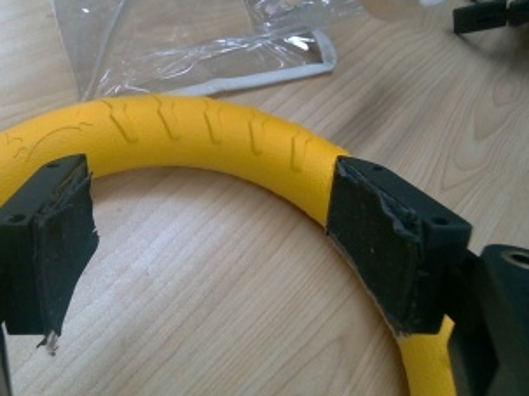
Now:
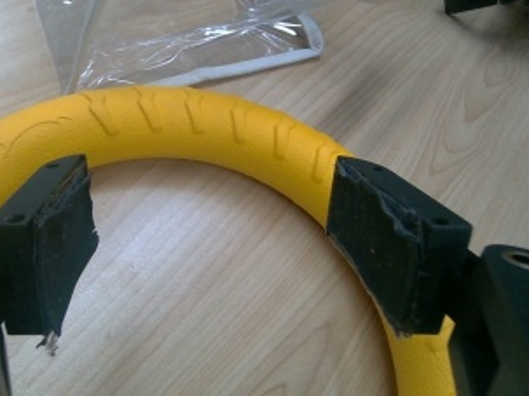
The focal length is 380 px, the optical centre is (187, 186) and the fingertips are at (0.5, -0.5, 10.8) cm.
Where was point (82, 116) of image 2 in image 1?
[103, 122]
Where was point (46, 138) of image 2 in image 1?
[67, 143]
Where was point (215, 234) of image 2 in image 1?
[229, 244]
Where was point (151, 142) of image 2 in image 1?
[168, 150]
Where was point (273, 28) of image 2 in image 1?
[286, 43]
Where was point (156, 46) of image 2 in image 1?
[173, 56]
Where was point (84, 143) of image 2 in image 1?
[104, 150]
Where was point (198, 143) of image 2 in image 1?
[215, 153]
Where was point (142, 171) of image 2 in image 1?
[158, 179]
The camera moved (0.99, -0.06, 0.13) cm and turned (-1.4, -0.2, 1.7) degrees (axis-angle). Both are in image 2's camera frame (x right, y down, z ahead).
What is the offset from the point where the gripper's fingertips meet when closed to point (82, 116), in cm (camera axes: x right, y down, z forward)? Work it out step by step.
Match in image 1: (103, 122)
Lens distortion: small
Without the rotation = (103, 122) rotated by (1.4, 0.2, -1.7) degrees = (102, 115)
Shift in x = 102 - 82 = 20 px
Pixels from centre = 102 - 187 = -85 px
Depth = (focal length × move right - pixels from centre × move ahead) / shift = (380 × 0.99 - (-85) × 0.13) / 20 = (376.2 - (-11.05)) / 20 = 387.25 / 20 = 19.4 cm
Right of the camera = (x - centre x) × depth / focal length = (82 - 187) × 19.4 / 380 = -5.4 cm
Down from the camera = (y - centre y) × depth / focal length = (116 - 186) × 19.4 / 380 = -3.6 cm
From the fingertips = (right, down, depth) - fingertips = (-5.4, -3.6, 19.4) - (0.5, -0.5, 10.8) = (-5.9, -3.1, 8.6) cm
Between the fingers? no
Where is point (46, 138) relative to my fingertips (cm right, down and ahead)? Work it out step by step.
Match in image 1: (67, 143)
Lens distortion: small
Without the rotation = (67, 143) rotated by (1.4, 0.2, -1.7) degrees = (67, 137)
Shift in x = 67 - 46 = 21 px
Pixels from centre = 67 - 187 = -120 px
Depth = (focal length × move right - pixels from centre × move ahead) / shift = (380 × 0.99 - (-120) × 0.13) / 21 = (376.2 - (-15.6)) / 21 = 391.8 / 21 = 18.7 cm
Right of the camera = (x - centre x) × depth / focal length = (46 - 187) × 18.7 / 380 = -6.9 cm
Down from the camera = (y - centre y) × depth / focal length = (138 - 186) × 18.7 / 380 = -2.4 cm
From the fingertips = (right, down, depth) - fingertips = (-6.9, -2.4, 18.7) - (0.5, -0.5, 10.8) = (-7.4, -1.9, 7.9) cm
Between the fingers? no
